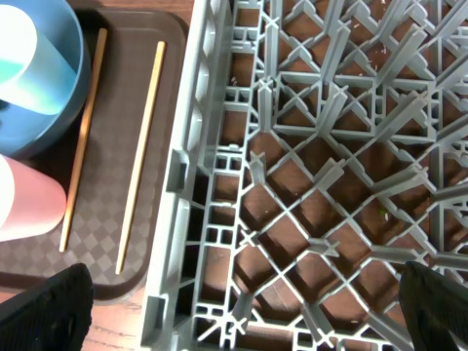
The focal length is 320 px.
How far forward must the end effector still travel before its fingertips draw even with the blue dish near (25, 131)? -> 24.6 cm in the pointing direction.
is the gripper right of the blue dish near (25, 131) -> yes
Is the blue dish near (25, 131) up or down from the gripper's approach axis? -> It's down in the gripper's frame.
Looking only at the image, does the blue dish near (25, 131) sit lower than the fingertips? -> No.
